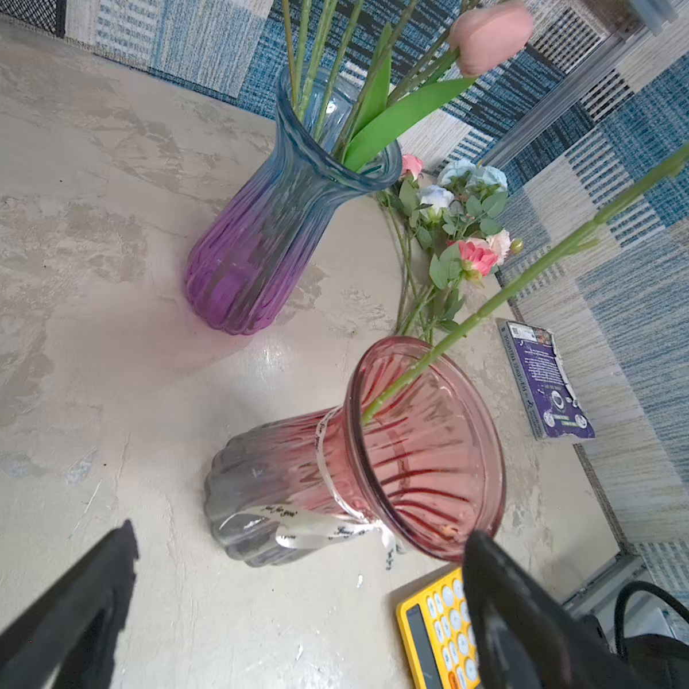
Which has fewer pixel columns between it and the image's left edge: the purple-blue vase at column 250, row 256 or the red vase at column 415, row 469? the purple-blue vase
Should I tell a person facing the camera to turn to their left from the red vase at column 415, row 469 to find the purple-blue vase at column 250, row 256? no
